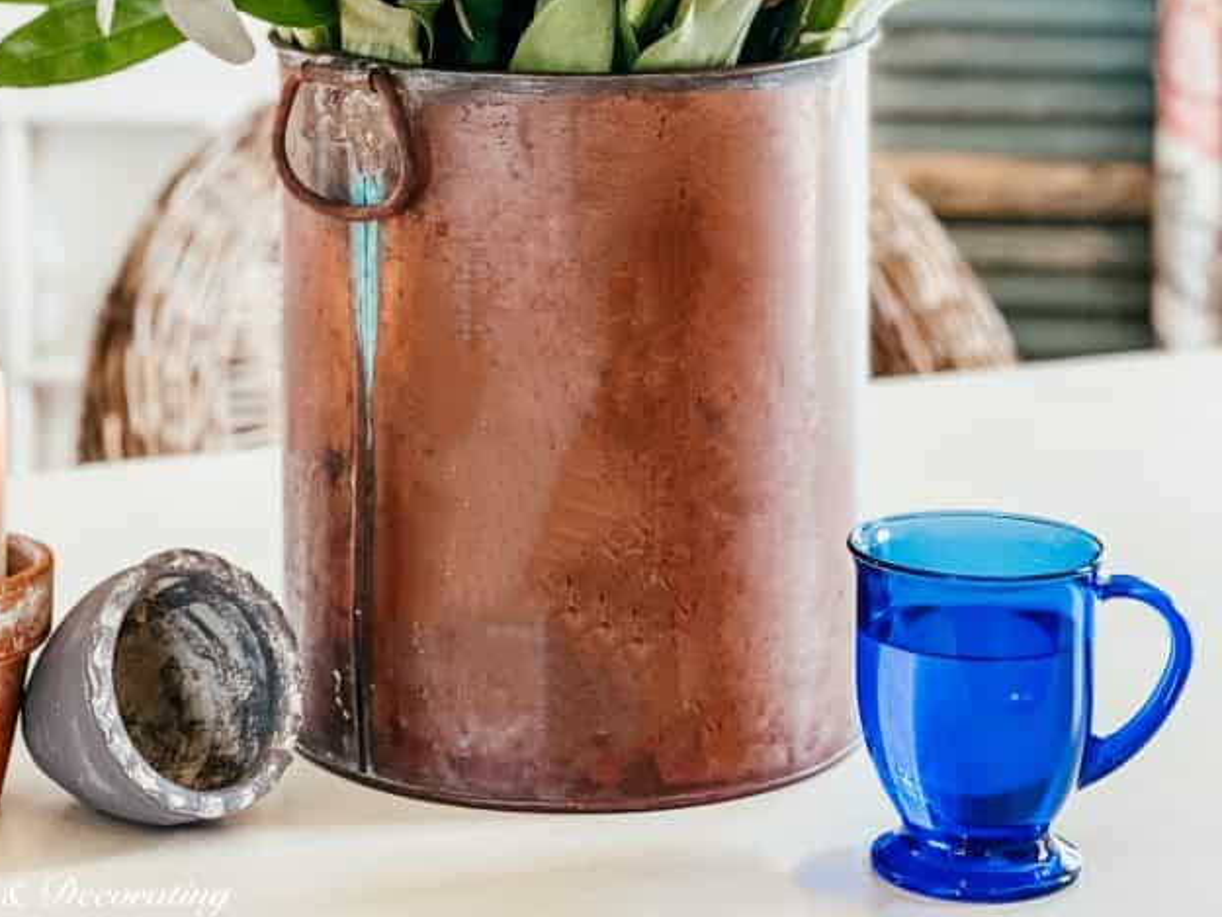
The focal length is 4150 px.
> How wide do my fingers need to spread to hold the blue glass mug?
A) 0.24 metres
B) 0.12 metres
B)
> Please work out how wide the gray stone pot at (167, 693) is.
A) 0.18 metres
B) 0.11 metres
B)
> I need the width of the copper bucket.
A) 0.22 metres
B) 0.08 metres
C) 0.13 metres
A)
